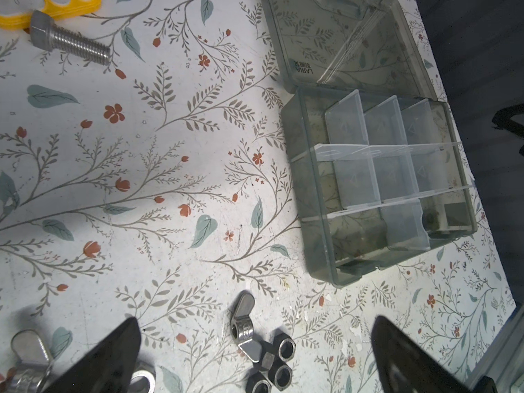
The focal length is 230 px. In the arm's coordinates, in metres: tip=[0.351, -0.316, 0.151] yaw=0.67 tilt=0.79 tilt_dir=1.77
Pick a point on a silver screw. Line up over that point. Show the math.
Silver screw: at (70, 42)
Spot straight below the gripper: (190, 288)
Gap right in the image ~ -0.111 m
Gap up in the image ~ 0.187 m
Image right, in the arm's axes = (cos(yaw), sin(yaw)) = (cos(0.67), sin(0.67)) = (0.784, 0.621)
Image up, in the arm's axes = (-sin(yaw), cos(yaw)) = (-0.621, 0.784)
Move = gap right * image right + gap up * image up = -0.111 * (0.784, 0.621) + 0.187 * (-0.621, 0.784) = (-0.203, 0.078) m
Target = tip + move = (0.351, -0.316) + (-0.203, 0.078) = (0.148, -0.238) m
Length of the move = sqrt((-0.203)**2 + 0.078**2) = 0.217 m
Lined up already (within 0.02 m)? 0.217 >= 0.02, so no
